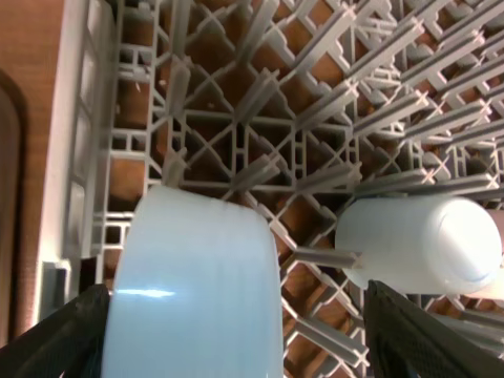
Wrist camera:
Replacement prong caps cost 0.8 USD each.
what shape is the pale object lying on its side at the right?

rounded cylinder

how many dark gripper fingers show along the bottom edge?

Two gripper fingers are visible.

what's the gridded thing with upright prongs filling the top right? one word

rack

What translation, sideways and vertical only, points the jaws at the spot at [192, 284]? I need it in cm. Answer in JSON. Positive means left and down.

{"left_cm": 1.2, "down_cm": -1.4}

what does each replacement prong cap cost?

Each prong cap costs 0.8 USD.

